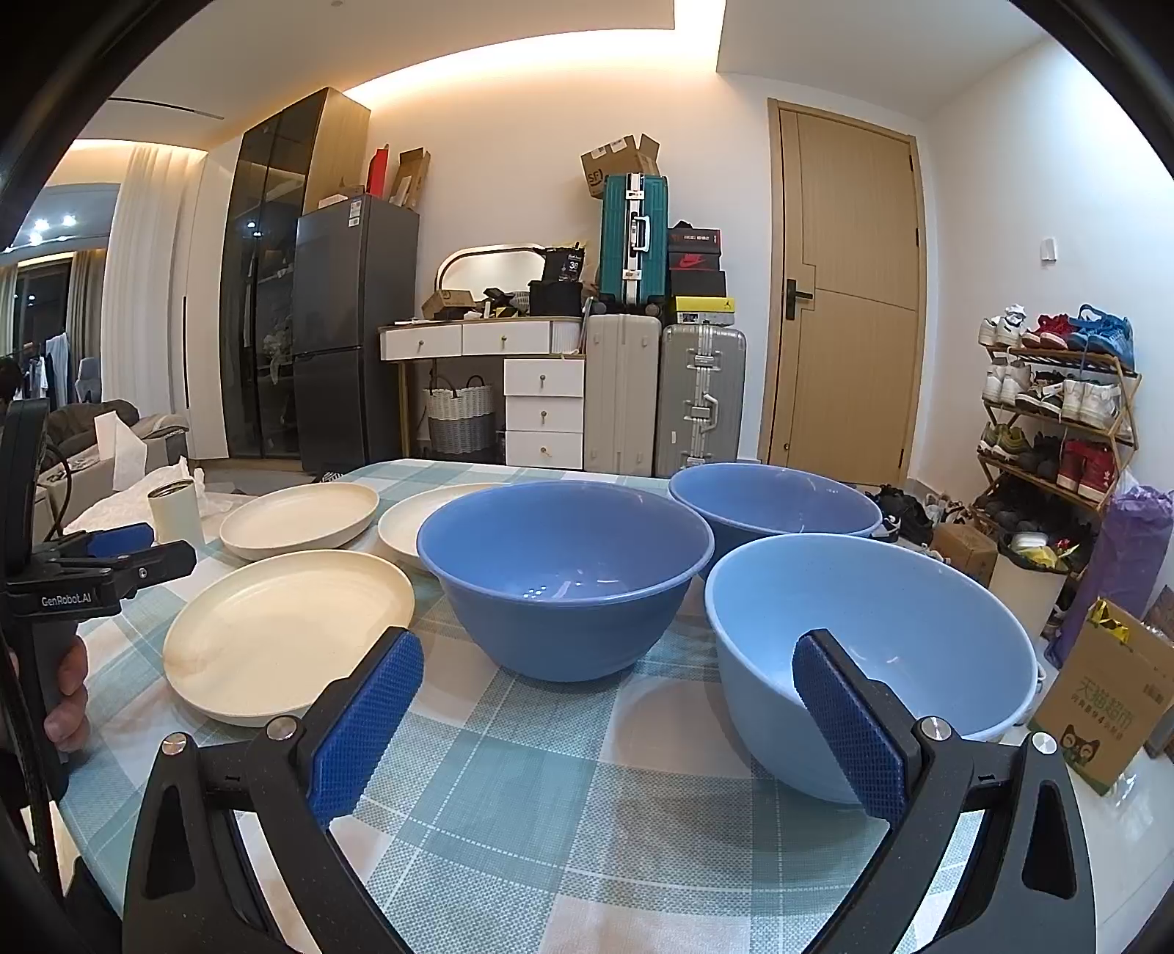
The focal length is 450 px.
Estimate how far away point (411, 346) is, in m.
2.038
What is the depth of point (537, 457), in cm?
218.8
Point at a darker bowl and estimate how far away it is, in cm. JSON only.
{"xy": [566, 573], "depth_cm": 36.1}
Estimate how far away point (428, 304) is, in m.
2.085
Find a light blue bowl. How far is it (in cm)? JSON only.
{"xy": [903, 639], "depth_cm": 23.6}
